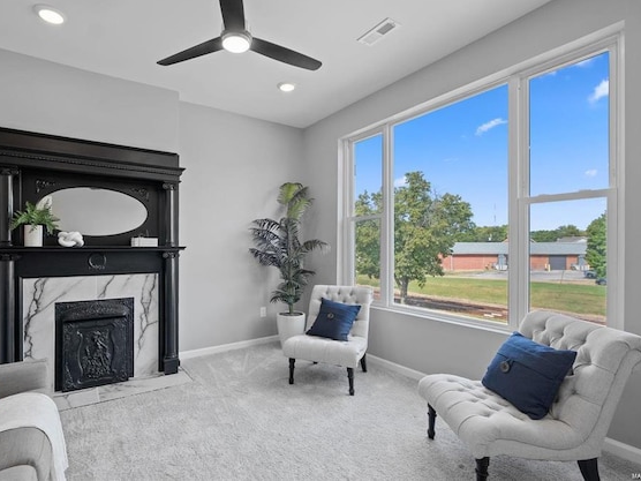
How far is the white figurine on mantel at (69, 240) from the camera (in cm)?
294.5
